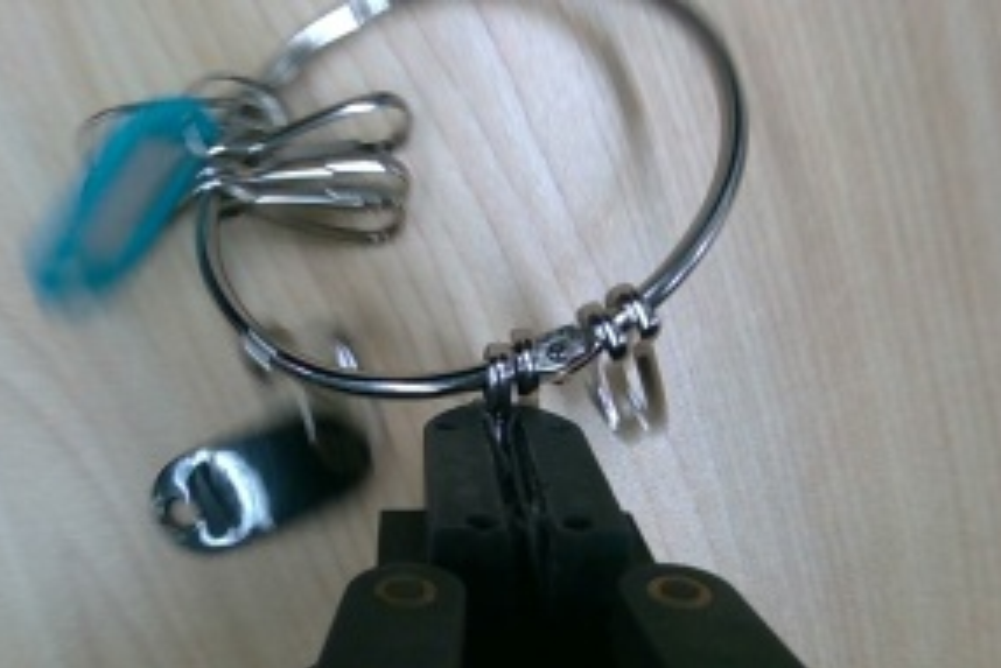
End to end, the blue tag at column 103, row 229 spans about 4.8 centimeters.
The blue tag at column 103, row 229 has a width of 1.8 centimeters.
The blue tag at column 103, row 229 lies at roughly 14.7 centimeters from the camera.
